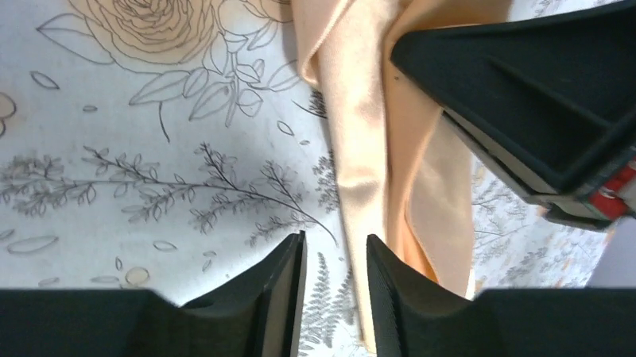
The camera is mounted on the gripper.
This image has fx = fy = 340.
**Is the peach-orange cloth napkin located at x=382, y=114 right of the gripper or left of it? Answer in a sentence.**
For alignment with the peach-orange cloth napkin located at x=382, y=114, the direction of travel is right.

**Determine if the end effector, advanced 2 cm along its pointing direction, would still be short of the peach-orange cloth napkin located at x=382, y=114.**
Yes.

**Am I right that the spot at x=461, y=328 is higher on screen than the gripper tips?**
No.

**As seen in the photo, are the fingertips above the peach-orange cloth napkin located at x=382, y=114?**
No.

